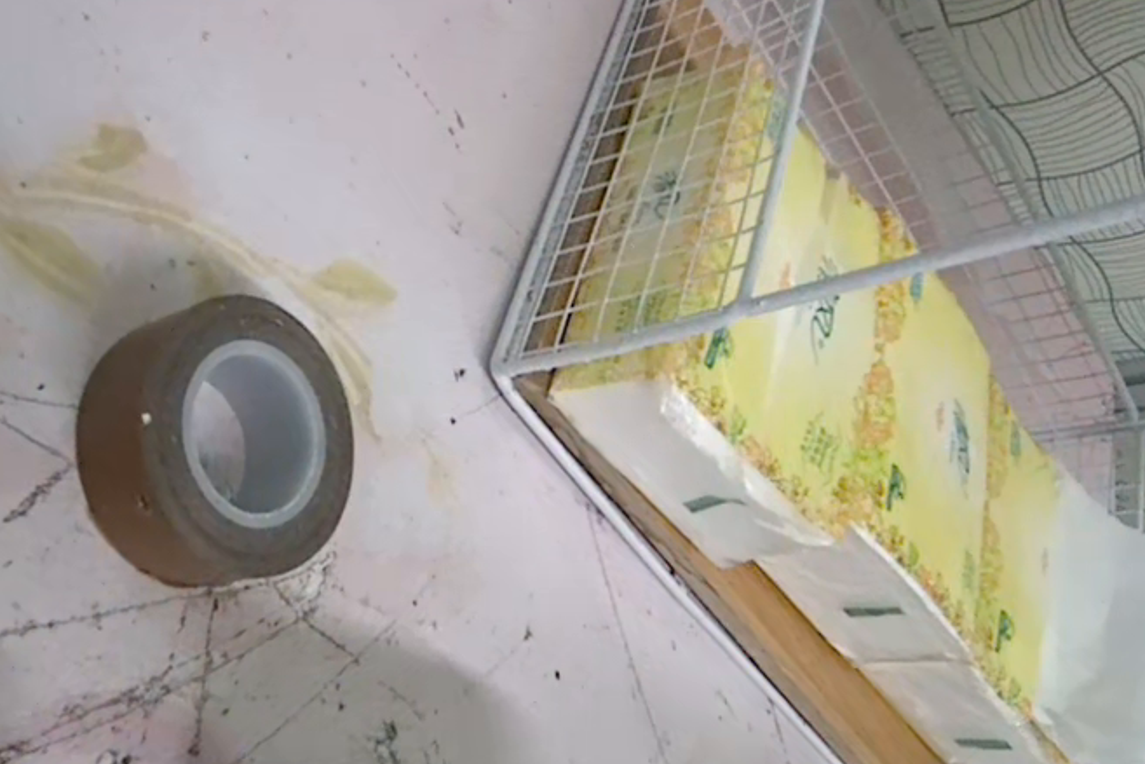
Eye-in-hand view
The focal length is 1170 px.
Which vertical edge of the picture, left or right, is furthest from the tape roll?
Right
Scanning this image right to left, as in Arabic, would you reach the tape roll after or before the centre?
After
